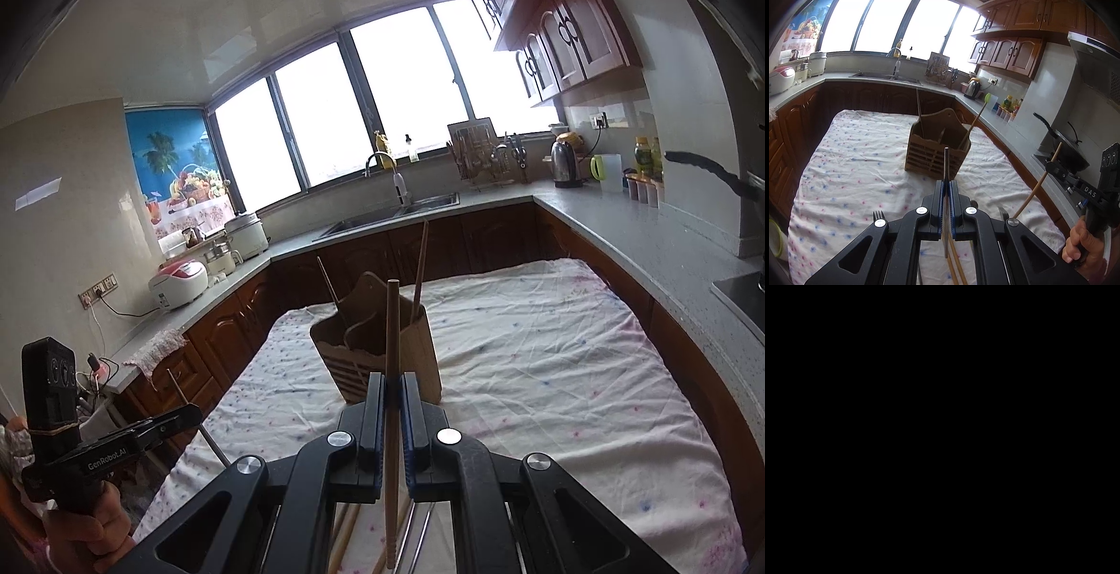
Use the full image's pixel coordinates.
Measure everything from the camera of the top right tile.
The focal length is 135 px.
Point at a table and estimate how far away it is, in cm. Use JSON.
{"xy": [856, 158], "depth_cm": 32.9}
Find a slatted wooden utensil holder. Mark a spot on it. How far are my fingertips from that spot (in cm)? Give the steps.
Where the fingertips would meet: at (946, 185), depth ≈ 13.1 cm
Slatted wooden utensil holder: at (937, 151), depth ≈ 32.8 cm
Ahead = object depth - fingertip depth = 32.8 - 13.1 = 19.7 cm
Right of the fingertips ≈ -2.3 cm
Down from the fingertips ≈ -3.1 cm
Total distance = sqrt(ahead^2 + right^2 + down^2) = sqrt(19.7^2 + (-2.3)^2 + (-3.1)^2) = 20.1 cm
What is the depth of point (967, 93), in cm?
146.2
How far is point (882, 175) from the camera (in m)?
0.321
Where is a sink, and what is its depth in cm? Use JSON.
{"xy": [887, 75], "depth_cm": 133.0}
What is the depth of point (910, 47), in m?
1.369
